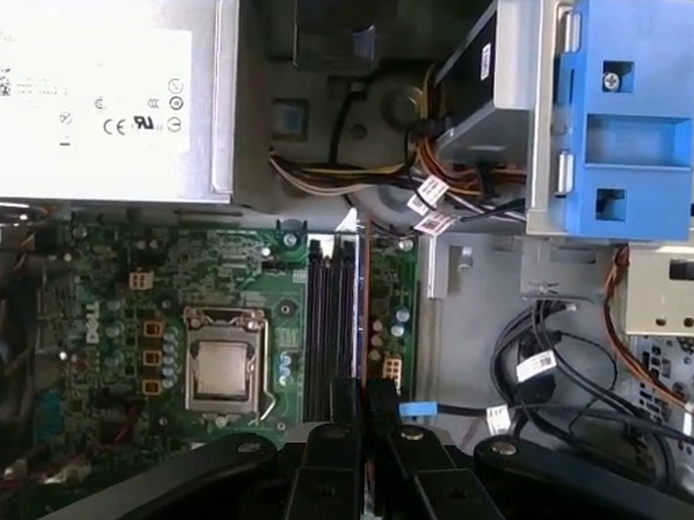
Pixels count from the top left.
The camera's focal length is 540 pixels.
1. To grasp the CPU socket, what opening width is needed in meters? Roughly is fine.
0.05m wide.
